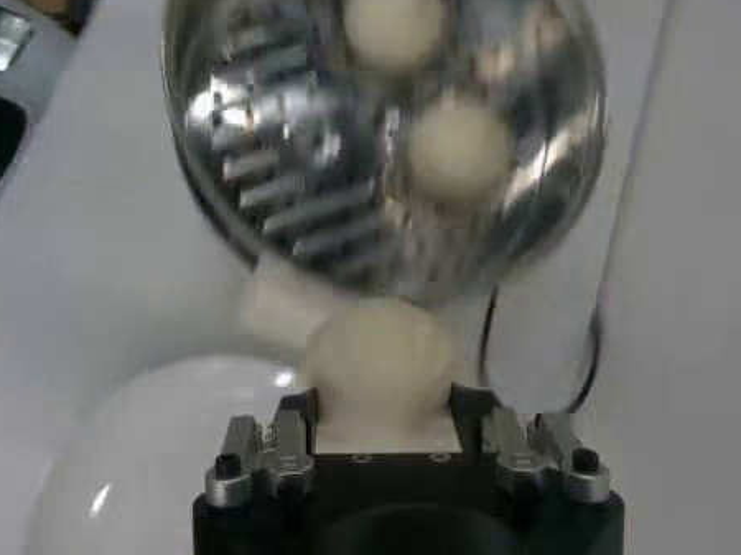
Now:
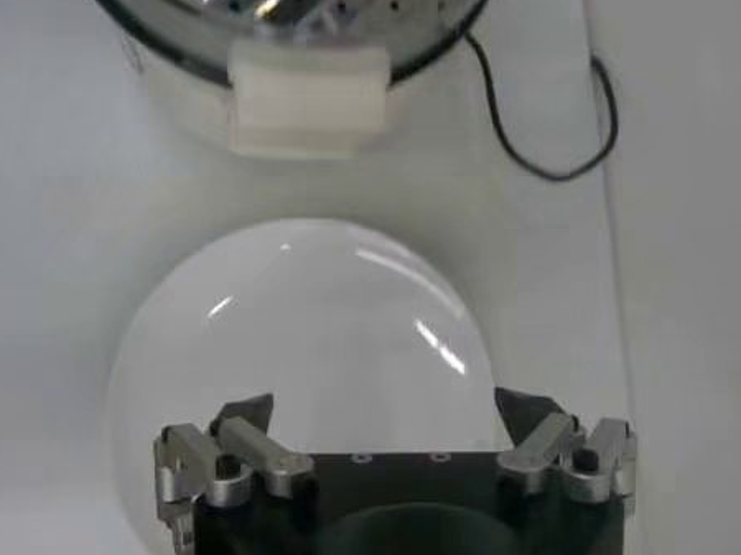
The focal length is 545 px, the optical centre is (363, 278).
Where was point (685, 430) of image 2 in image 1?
out of view
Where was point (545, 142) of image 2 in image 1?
[522, 375]
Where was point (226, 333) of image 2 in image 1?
[175, 437]
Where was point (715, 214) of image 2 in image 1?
[648, 497]
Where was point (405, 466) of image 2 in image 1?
on the gripper
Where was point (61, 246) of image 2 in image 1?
[73, 305]
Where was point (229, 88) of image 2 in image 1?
[252, 280]
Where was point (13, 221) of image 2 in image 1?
[44, 269]
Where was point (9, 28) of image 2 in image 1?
[115, 109]
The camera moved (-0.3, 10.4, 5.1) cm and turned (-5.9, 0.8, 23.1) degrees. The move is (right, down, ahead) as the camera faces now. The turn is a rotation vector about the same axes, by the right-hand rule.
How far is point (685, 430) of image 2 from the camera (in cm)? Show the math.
Match in image 1: out of view, so can't triangulate
Depth by eye ≈ 51.5 cm
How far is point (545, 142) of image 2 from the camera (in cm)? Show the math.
Match in image 1: (522, 375)
Lens distortion: small
With the camera's turn undone = (522, 375) rotated by (5.9, -0.8, -23.1) degrees = (527, 252)
Shift in y = 252 - 142 = 110 px
Pixels from centre = 252 - 278 = -26 px
Depth = (focal length · move down - pixels from centre · move ahead) / shift = (545 · 10.4 - (-26) · 5.1) / 110 = (5668 - (-132.6)) / 110 = 5800.6 / 110 = 52.7 cm
